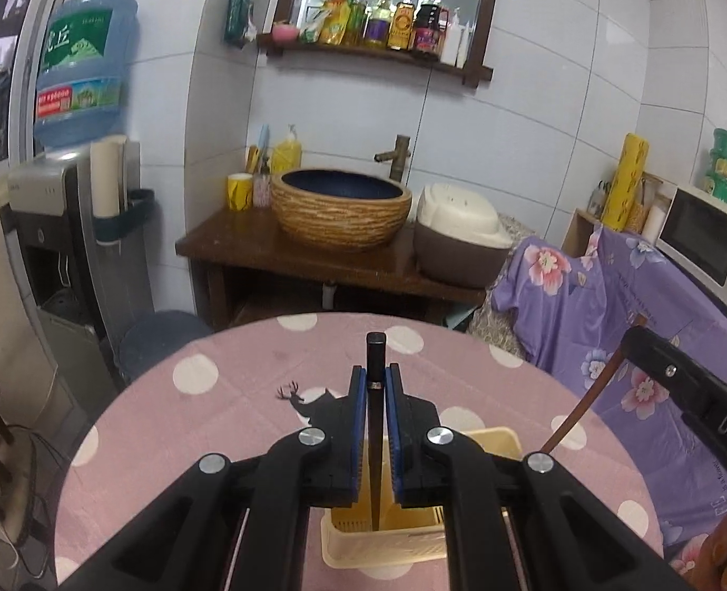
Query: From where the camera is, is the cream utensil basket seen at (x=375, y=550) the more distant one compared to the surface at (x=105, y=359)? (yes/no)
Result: no
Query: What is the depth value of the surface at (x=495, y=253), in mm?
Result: The depth is 675 mm.
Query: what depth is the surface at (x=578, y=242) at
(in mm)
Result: Approximately 1051 mm.
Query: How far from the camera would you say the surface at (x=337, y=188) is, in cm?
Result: Approximately 96.7 cm.
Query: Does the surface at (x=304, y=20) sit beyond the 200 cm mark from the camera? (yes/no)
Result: no
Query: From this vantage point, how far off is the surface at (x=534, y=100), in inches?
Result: 34.4 in, roughly.
